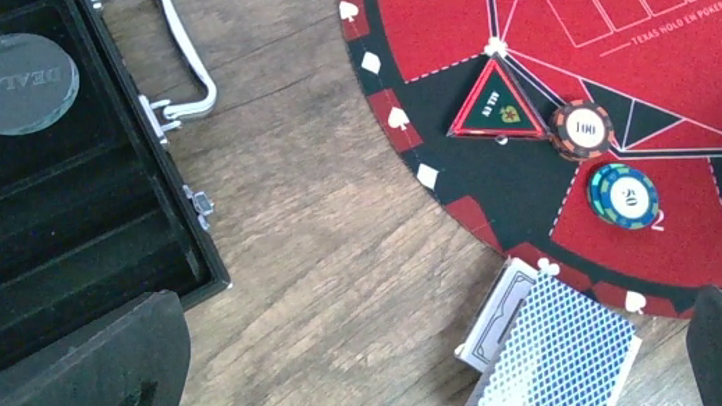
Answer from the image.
how much to move the arm left or right and up or down so it lines up with the playing cards at (x=548, y=362)
Tell me briefly.

That's 58 millimetres to the right and 160 millimetres down.

Does aligning the hand with the black case at (x=68, y=205) involve moving right? (Y/N)

N

